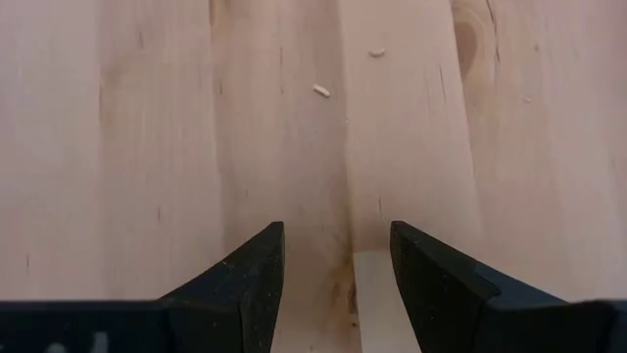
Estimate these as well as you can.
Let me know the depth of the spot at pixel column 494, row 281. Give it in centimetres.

6.5 cm.

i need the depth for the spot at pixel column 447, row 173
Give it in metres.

0.113 m.

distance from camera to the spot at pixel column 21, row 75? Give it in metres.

0.125 m.

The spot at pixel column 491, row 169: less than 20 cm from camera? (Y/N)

Y.

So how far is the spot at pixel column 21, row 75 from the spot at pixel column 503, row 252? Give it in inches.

7.6 in.

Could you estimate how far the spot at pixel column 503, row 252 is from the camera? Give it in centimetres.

10.9 cm.

